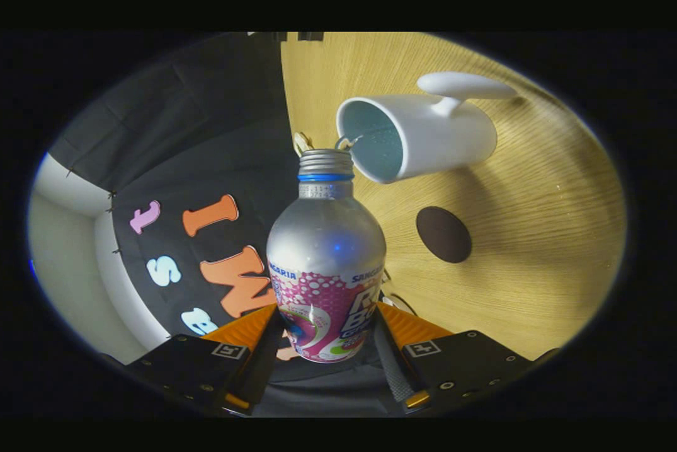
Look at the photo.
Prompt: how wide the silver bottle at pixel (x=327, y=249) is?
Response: Probably around 5.8 cm.

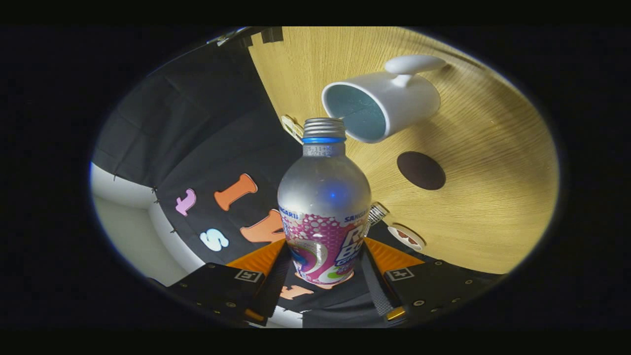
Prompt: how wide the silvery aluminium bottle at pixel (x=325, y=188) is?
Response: Probably around 5.8 cm.

